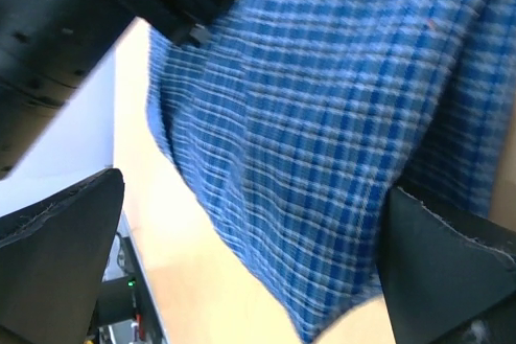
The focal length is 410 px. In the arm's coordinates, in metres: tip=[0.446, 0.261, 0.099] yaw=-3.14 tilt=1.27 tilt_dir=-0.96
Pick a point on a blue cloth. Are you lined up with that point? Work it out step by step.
Blue cloth: pixel (361, 65)
Going straight down, the gripper lands at: (263, 173)
Offset right in the picture ≈ 0.037 m
Offset up in the picture ≈ 0.035 m
Picture right, in the arm's axes = (cos(yaw), sin(yaw)) = (cos(-3.14), sin(-3.14)) = (-1.000, -0.002)
Picture up, in the arm's axes = (-sin(yaw), cos(yaw)) = (0.002, -1.000)
Move = offset right × picture right + offset up × picture up = 0.037 × (-1.000, -0.002) + 0.035 × (0.002, -1.000) = (-0.037, -0.035) m
Goal = tip + move = (0.446, 0.261) + (-0.037, -0.035) = (0.409, 0.226) m
Distance to move = √((-0.037)² + (-0.035)²) = 0.051 m
Lined up (within 0.02 m)? 0.051 ≥ 0.02, so no
